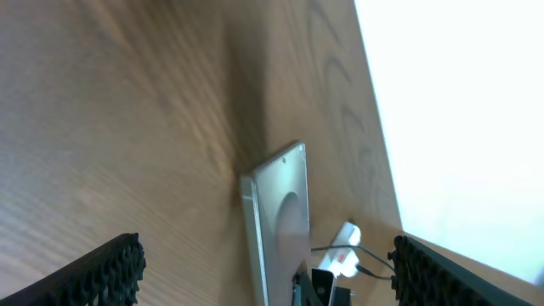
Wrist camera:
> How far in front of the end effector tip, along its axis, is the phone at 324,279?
approx. 12.8 cm
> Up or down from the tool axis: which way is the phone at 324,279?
down
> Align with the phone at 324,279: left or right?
right
